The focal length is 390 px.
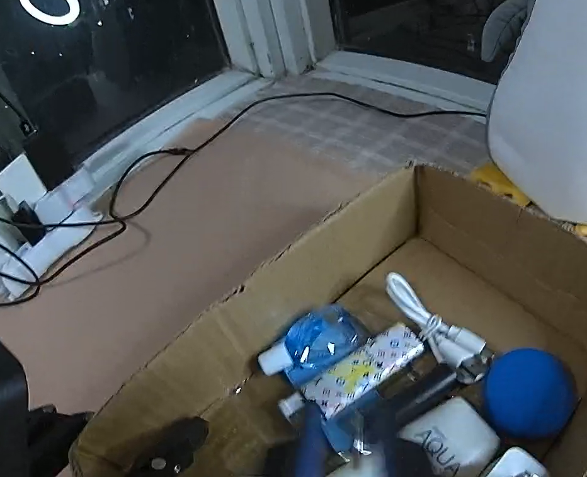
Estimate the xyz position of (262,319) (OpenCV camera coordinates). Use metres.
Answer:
(-0.017, 0.044, 0.207)

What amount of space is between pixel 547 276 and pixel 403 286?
8.5cm

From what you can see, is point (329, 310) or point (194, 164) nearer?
point (329, 310)

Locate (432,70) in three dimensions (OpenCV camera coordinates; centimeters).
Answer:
(15.7, -20.9, 41.7)

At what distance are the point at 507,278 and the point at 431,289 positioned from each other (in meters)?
0.049

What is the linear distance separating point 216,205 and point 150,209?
3.06 inches

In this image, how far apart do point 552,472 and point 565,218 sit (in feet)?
0.646

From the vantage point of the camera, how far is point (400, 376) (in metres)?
0.193

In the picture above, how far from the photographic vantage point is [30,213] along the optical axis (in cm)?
33.7

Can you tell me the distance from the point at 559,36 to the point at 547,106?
0.170 feet

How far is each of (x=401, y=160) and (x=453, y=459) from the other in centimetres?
26.3

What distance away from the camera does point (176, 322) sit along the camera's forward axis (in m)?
0.266

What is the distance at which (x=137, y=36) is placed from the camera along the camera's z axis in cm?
43.2

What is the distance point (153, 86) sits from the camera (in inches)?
18.91

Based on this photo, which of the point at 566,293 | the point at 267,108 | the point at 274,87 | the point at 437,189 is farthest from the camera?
the point at 274,87

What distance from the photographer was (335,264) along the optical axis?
225 millimetres

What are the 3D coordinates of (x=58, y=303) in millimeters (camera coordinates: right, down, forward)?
(-227, 50, 319)

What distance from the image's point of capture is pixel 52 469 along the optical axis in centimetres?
14.0

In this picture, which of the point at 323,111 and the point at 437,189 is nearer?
the point at 437,189

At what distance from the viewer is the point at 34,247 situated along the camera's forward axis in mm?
341

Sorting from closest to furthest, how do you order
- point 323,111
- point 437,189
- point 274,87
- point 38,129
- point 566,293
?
point 566,293
point 437,189
point 38,129
point 323,111
point 274,87

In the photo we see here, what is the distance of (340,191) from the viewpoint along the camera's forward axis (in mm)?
320

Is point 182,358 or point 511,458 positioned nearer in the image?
point 511,458
